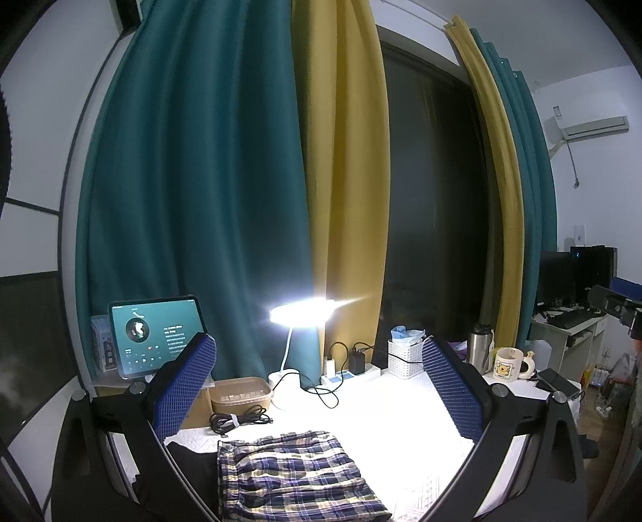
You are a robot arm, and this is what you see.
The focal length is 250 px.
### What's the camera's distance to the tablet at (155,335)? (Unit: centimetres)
That's 44.8 cm.

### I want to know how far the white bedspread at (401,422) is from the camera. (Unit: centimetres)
Its depth is about 48.6 cm.

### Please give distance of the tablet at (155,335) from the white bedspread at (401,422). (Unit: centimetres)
About 61.3 cm.

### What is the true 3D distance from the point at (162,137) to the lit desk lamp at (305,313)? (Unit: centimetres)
Estimated: 58.9 cm.

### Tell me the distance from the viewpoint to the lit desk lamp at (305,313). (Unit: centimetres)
About 53.3 cm.

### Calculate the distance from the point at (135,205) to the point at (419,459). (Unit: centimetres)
Roughly 87.7 cm in a straight line.

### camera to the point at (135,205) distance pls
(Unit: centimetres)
47.8 cm.

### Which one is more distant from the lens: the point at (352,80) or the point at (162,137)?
I'd go with the point at (352,80).

